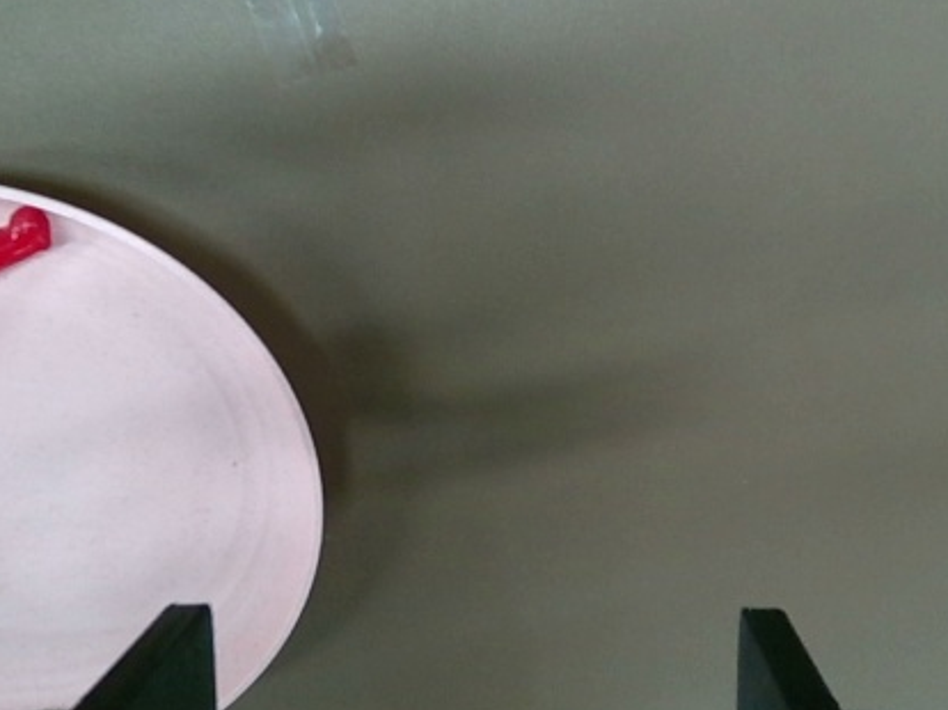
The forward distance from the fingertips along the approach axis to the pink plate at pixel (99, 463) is 11.2 centimetres.
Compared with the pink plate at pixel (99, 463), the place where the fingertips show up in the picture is lower.
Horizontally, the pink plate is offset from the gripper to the left.
